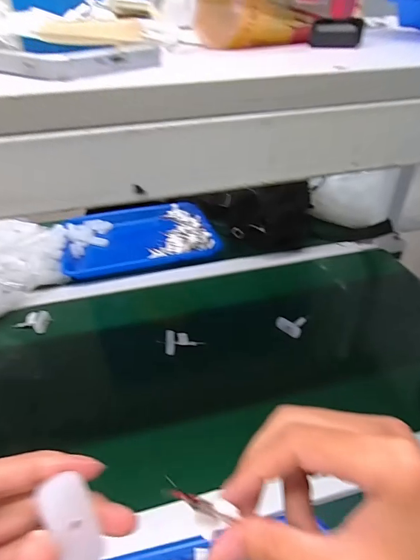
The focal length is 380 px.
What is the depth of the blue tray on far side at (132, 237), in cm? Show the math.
Endpoints: (61, 263), (221, 238)
Actual size ≈ 36.7 cm
Size in pixels = √((221 − 61)² + (263 − 238)²) = 162 px
Distance = focal length × actual size / size in pixels = 380 × 36.7 / 162 = 86.1 cm
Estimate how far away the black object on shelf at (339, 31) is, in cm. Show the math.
Endpoints: (310, 33), (362, 33)
Actual size ≈ 3.9 cm
Size in pixels = 362 − 310 = 52 px
Distance = focal length × actual size / size in pixels = 380 × 3.9 / 52 = 28.5 cm
